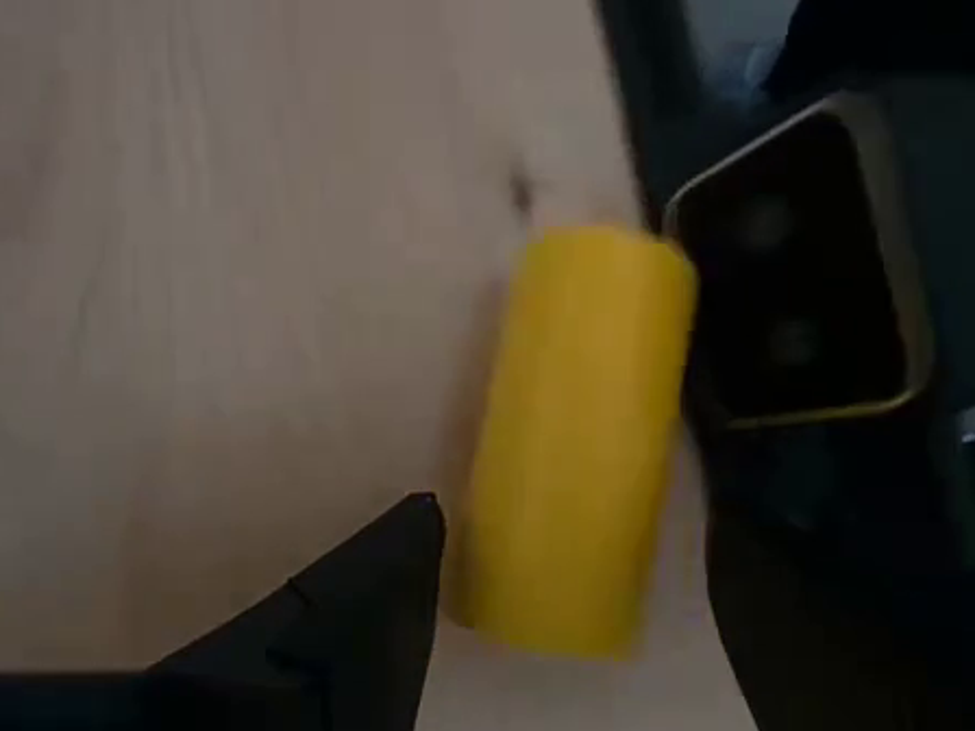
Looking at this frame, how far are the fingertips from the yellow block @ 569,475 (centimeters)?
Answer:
About 1.2 cm straight-line.
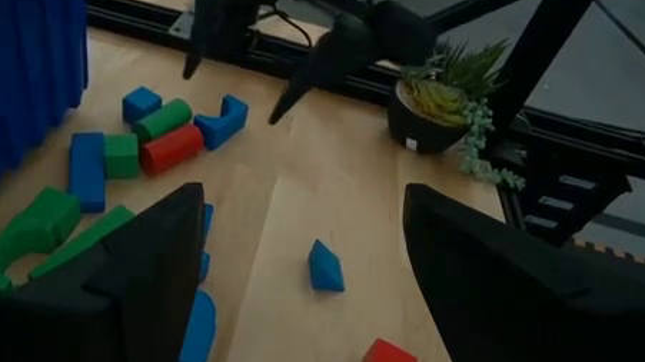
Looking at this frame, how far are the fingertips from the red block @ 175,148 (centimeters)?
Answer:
About 35.2 cm straight-line.
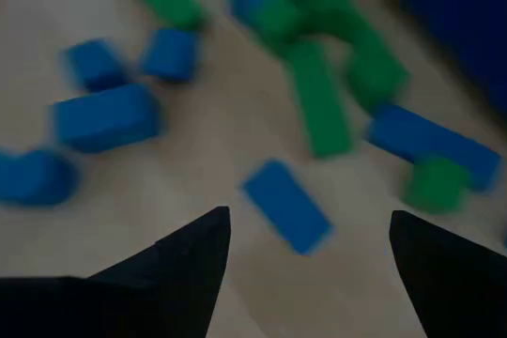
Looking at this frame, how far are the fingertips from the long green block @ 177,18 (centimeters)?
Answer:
About 21.1 cm straight-line.
